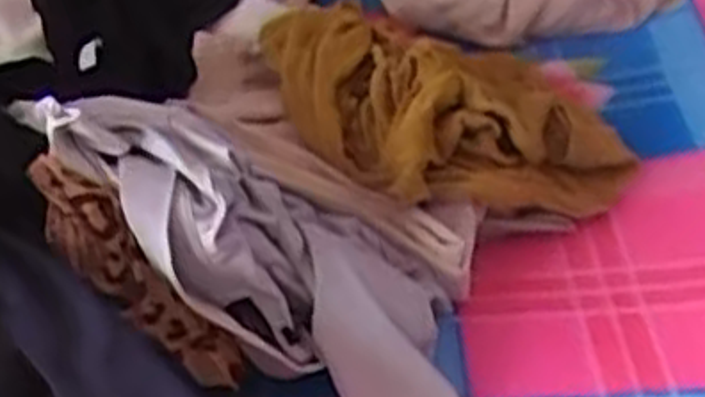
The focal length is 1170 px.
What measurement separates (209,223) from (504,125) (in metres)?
0.252

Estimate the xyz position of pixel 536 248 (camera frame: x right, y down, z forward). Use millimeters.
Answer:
(127, 34, 833)

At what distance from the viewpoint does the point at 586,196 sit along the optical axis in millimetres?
858

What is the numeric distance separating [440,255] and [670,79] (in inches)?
12.47

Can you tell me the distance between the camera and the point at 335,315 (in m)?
0.706

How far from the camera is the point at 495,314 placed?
0.787 metres

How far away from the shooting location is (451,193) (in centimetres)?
79.8

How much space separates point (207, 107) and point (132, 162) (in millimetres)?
234

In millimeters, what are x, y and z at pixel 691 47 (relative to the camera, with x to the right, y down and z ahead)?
(284, -128, 1011)

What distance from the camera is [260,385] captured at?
0.710m

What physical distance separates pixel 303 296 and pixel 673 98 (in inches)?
15.31

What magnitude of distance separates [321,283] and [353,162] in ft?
0.399

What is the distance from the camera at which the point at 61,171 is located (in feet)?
2.164

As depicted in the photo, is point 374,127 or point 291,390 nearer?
point 291,390

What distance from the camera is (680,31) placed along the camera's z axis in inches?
40.40

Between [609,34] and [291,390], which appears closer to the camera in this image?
[291,390]

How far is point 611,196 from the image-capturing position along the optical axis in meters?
0.871

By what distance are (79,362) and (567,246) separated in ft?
1.216

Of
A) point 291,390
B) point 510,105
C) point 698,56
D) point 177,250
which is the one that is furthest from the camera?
point 698,56

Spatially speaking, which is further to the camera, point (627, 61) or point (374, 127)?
point (627, 61)

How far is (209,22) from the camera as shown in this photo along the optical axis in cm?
94.7

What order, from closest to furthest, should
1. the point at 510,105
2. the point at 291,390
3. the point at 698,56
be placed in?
the point at 291,390 < the point at 510,105 < the point at 698,56

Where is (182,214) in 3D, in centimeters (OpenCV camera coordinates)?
(-9.4, 0.9, 64.6)
